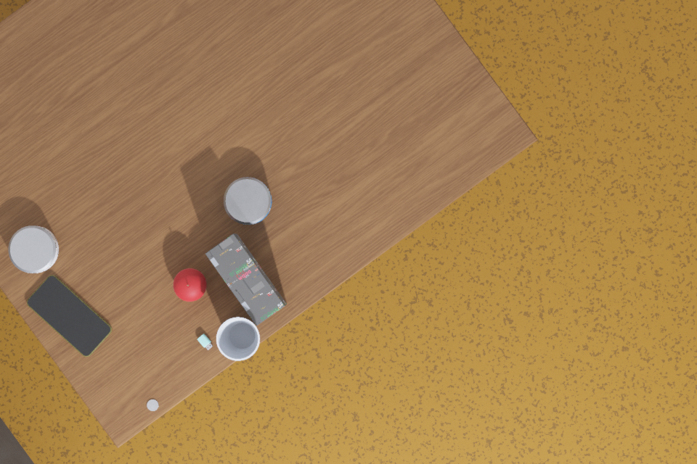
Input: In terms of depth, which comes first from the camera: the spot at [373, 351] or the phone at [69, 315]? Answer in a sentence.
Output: Comparing the spot at [373, 351] with the phone at [69, 315], the nearer to the camera is the phone at [69, 315].
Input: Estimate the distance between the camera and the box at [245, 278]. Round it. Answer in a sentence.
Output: The estimated depth of the box at [245, 278] from the camera is 2.7 metres.
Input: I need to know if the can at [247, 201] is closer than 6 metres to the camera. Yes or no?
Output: yes
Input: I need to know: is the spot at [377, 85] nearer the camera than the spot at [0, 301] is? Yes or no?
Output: yes
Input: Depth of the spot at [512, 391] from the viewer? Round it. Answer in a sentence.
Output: Relative to the camera, the spot at [512, 391] sits at a depth of 3.4 metres.
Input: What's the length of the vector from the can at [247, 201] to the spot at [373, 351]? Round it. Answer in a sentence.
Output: From the can at [247, 201] to the spot at [373, 351] it is 0.8 metres.
